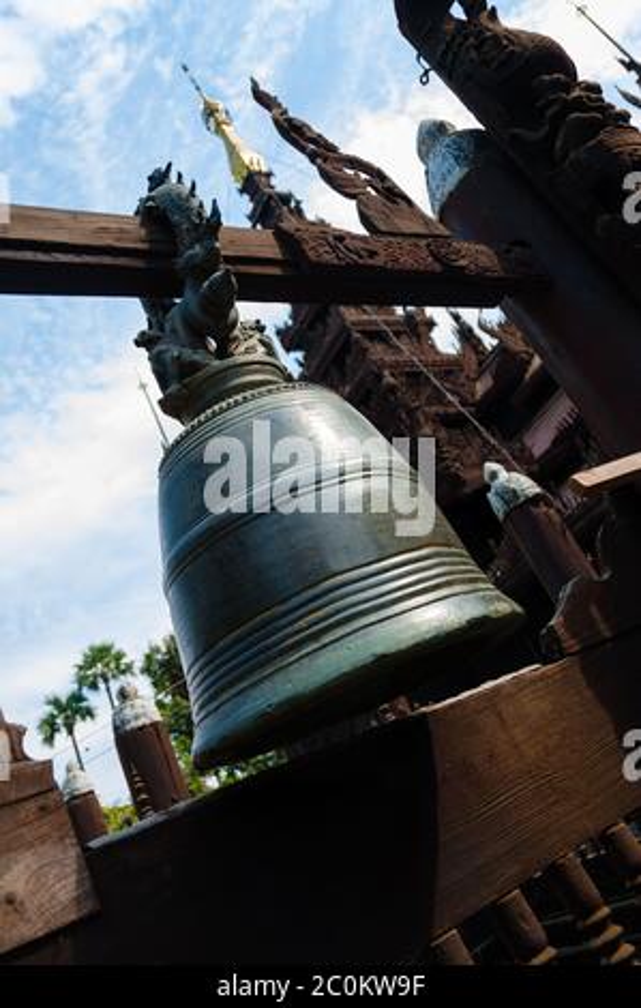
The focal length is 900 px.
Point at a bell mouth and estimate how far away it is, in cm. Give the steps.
Pixel: (352, 676)
Endpoints: (194, 749), (515, 608)
Apparent size = sqrt((515 - 194)^2 + (749 - 608)^2) = 351 px
Physical size: about 80.0 cm
Distance = focal length * physical size / apparent size = 900 * 80.0 / 351 = 205.1 cm
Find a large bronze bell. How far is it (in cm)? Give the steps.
Pixel: (271, 556)
Endpoints: (151, 179), (361, 710)
Apparent size = sqrt((361 - 151)^2 + (710 - 179)^2) = 571 px
Physical size: about 139.4 cm
Distance = focal length * physical size / apparent size = 900 * 139.4 / 571 = 219.7 cm
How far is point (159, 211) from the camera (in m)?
3.070
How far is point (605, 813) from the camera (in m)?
2.406
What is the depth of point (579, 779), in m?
2.418
